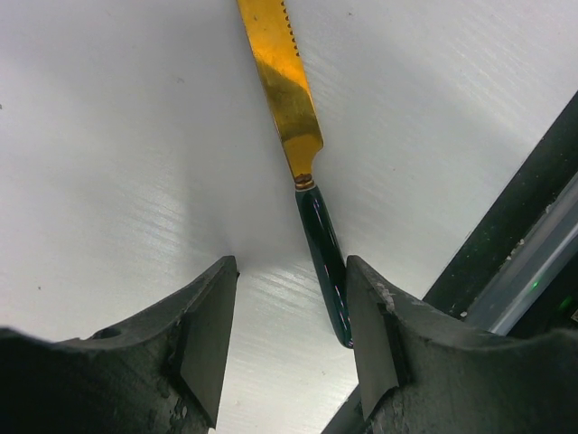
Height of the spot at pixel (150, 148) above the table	0.0 cm
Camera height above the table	13.4 cm
